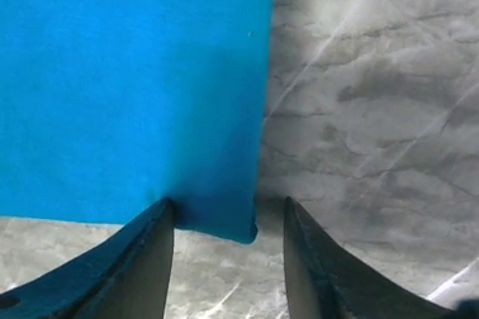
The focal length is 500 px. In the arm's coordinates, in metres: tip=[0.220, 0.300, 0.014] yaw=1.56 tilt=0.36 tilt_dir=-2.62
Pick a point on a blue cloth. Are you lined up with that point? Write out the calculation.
Blue cloth: at (50, 17)
Spot straight below the gripper: (227, 215)
Error right in the picture ≈ -0.041 m
Error up in the picture ≈ 0.060 m
Picture right, in the arm's axes = (cos(yaw), sin(yaw)) = (cos(1.56), sin(1.56)) = (0.011, 1.000)
Picture up, in the arm's axes = (-sin(yaw), cos(yaw)) = (-1.000, 0.011)
Move = error right × picture right + error up × picture up = -0.041 × (0.011, 1.000) + 0.060 × (-1.000, 0.011) = (-0.060, -0.040) m
Goal = tip + move = (0.220, 0.300) + (-0.060, -0.040) = (0.160, 0.260) m
Length of the move = √((-0.060)² + (-0.040)²) = 0.072 m
Lined up (within 0.02 m)? 0.072 ≥ 0.02, so no
